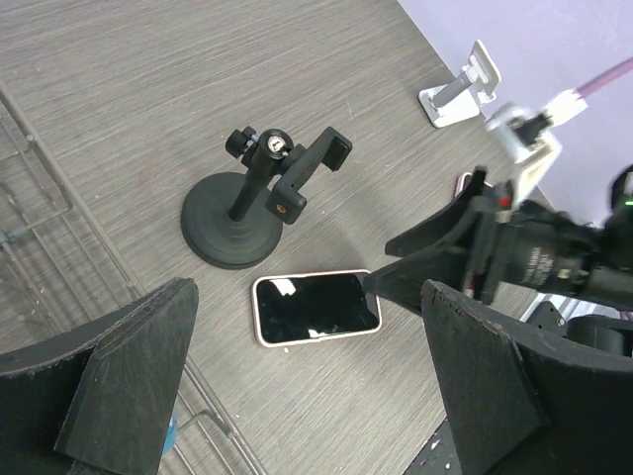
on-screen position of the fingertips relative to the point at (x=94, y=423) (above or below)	Above.
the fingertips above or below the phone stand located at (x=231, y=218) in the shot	Below.
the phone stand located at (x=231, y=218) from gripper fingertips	11.1in.
